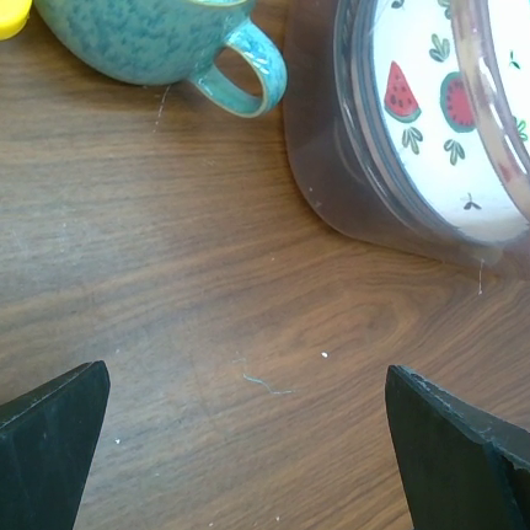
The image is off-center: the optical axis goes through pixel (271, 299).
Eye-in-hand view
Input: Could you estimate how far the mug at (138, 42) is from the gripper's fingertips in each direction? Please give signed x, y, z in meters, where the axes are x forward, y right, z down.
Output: (0.061, -0.050, -0.137)
